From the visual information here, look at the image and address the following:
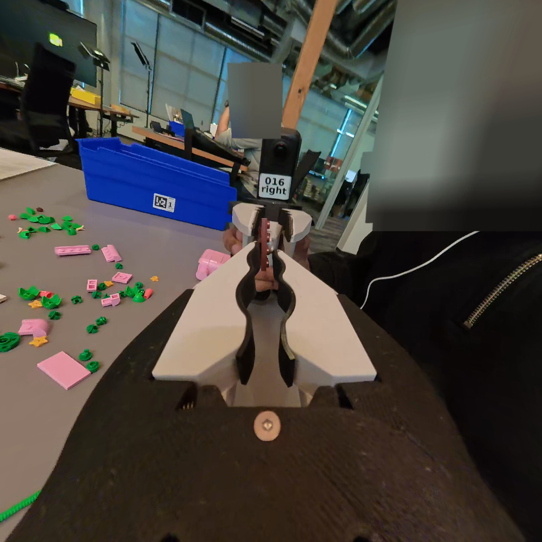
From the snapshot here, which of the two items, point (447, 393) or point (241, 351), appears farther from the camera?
point (447, 393)

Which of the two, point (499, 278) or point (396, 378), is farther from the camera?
point (499, 278)

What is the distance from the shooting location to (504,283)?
0.174 metres

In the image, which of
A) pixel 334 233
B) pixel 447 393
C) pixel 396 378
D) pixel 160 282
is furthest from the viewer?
pixel 334 233

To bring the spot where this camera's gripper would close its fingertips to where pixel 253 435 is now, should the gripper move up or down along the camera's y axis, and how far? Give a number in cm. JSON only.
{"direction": "down", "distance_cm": 5.0}

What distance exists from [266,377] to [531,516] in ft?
0.597

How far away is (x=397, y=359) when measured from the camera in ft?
0.226

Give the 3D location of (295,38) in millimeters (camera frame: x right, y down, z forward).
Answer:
(366, -3402, 3332)

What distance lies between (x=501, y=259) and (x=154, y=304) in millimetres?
330

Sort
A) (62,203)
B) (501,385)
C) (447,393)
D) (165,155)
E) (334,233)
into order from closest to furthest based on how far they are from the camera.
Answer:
(501,385), (447,393), (62,203), (165,155), (334,233)

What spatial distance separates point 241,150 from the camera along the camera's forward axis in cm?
197.7

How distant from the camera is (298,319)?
8.2 centimetres

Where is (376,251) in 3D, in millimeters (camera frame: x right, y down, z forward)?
(152, -28, 327)

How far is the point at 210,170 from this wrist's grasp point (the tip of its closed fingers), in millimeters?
577

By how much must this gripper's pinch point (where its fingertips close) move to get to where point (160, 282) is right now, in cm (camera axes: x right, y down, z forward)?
(-14.3, 3.0, 14.2)

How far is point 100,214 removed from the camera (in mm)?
404

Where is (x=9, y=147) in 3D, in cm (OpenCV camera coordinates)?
(-183.2, -86.3, 159.3)

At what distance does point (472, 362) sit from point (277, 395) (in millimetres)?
161

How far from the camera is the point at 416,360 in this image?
222 millimetres

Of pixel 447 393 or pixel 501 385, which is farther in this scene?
pixel 447 393

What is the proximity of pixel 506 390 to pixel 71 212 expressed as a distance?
0.566 metres

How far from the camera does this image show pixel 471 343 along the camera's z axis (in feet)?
0.601

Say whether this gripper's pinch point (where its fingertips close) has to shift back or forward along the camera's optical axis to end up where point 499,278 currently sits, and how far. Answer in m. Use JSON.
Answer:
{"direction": "forward", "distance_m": 0.025}

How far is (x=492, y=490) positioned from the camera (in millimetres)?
145

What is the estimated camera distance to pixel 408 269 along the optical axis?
0.259 meters

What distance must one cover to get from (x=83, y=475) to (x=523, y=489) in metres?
0.223

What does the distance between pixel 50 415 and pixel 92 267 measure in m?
0.181
